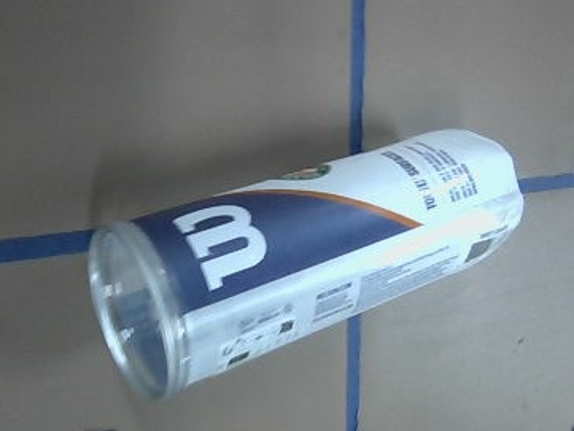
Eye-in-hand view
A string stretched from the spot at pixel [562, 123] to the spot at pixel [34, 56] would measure 35 cm.
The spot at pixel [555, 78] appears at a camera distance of 50 cm.
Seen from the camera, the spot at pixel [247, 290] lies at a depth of 29 cm.
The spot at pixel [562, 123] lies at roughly 51 cm from the camera.
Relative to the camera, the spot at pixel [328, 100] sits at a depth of 39 cm.
